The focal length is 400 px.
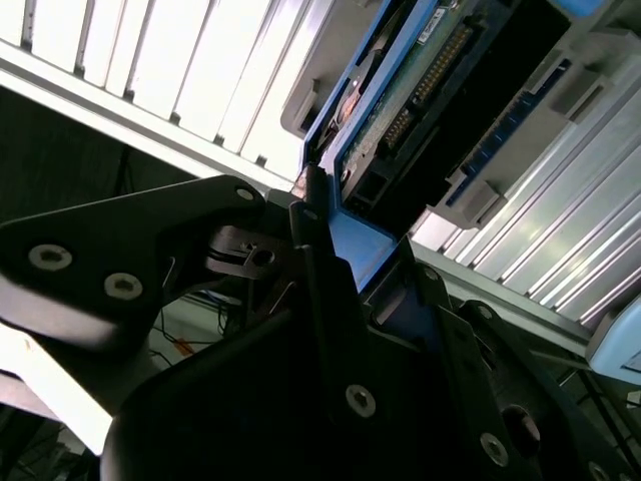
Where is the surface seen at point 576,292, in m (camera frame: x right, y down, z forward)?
(0.279, 0.058, 0.426)

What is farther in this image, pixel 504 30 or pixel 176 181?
pixel 176 181

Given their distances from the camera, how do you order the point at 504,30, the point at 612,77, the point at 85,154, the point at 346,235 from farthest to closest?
the point at 85,154, the point at 612,77, the point at 346,235, the point at 504,30

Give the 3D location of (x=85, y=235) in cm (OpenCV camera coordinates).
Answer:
(-4.4, 0.0, 7.4)

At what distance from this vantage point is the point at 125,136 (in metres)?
0.341

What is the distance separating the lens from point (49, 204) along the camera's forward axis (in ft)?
4.316

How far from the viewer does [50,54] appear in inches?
12.12

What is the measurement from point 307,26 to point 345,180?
0.677ft

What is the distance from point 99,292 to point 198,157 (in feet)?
1.004

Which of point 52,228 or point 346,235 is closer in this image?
point 52,228

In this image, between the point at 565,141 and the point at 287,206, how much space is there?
319mm

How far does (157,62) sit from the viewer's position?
31.0 centimetres

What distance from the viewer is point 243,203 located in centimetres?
10.5

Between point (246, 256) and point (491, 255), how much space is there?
353 mm

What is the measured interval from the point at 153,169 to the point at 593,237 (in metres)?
1.173

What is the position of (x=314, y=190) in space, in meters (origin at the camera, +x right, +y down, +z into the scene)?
(-0.002, -0.017, 0.139)

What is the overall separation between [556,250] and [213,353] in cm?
41.8

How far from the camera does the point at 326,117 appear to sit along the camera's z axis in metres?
0.229

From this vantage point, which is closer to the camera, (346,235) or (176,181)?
(346,235)

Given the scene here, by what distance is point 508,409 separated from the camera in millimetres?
98

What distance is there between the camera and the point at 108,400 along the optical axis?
0.063m

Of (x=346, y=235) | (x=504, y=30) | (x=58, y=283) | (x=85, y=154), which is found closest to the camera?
(x=58, y=283)

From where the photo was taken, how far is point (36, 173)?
4.133 ft
